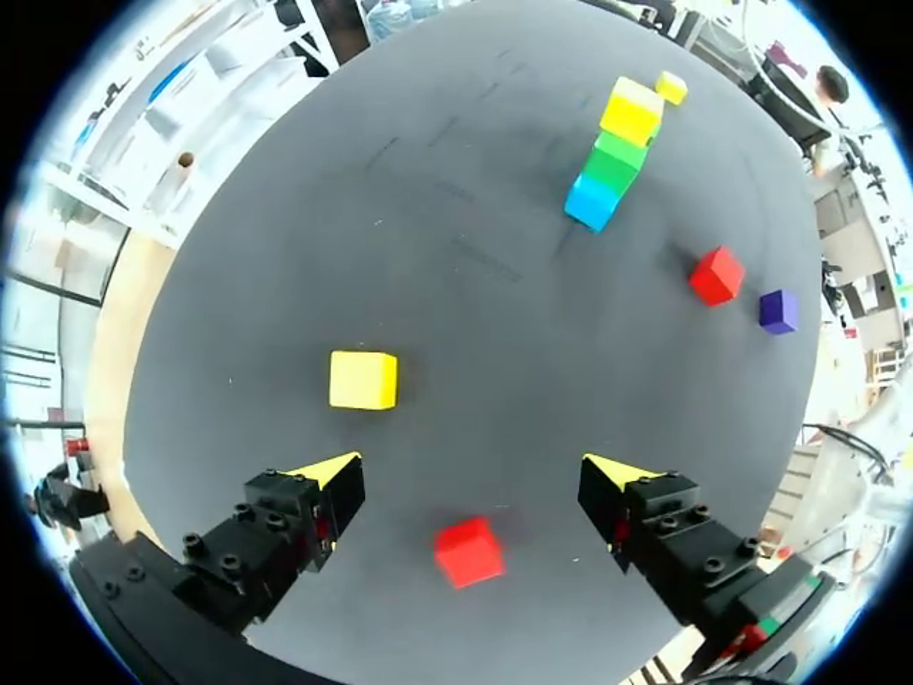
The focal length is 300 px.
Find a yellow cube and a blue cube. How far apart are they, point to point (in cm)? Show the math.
Yellow cube: at (363, 377), depth ~ 14.9 cm
Blue cube: at (591, 203), depth ~ 16.5 cm
Offset across the image ~ 17.1 cm
Depth offset = 16.5 - 14.9 = 1.6 cm
Straight-line distance = sqrt(offset across the image**2 + depth offset**2) = sqrt(17.1**2 + 1.6**2) = 17.2 cm
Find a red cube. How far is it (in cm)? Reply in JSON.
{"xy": [467, 548], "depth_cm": 13.6}
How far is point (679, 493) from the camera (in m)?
0.061
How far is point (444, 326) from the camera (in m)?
0.180
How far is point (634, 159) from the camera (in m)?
0.128
